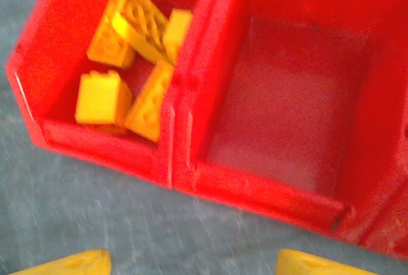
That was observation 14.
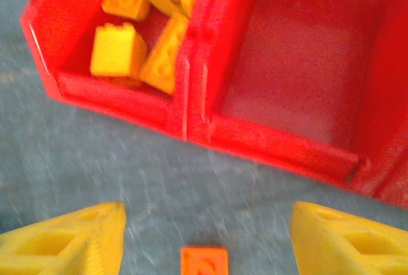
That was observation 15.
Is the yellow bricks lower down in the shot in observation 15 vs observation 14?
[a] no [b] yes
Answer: a
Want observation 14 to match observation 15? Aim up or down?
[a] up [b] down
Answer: b
